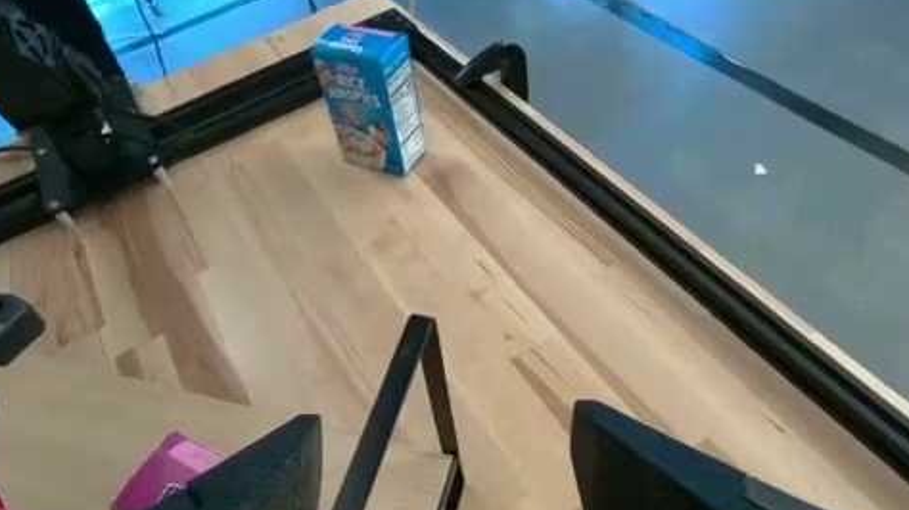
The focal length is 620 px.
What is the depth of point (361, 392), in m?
0.454
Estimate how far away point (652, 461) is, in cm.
7.9
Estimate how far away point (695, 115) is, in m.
1.910
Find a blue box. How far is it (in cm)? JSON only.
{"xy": [363, 54], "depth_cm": 50.2}
